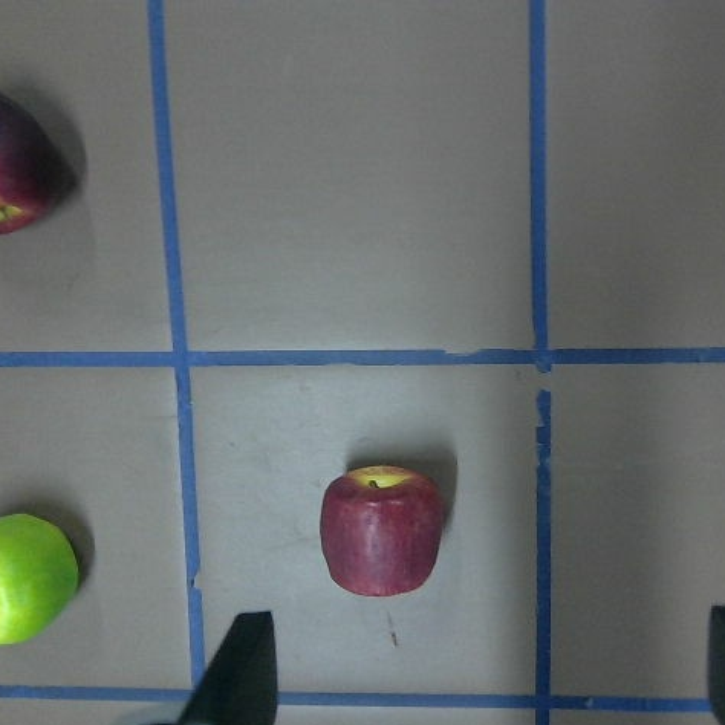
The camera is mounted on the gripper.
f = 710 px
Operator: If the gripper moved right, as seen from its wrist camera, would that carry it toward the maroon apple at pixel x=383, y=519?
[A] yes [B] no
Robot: B
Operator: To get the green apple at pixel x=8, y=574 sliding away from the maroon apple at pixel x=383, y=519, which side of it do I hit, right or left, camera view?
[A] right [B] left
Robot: A
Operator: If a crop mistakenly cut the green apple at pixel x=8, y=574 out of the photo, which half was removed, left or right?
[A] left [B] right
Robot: A
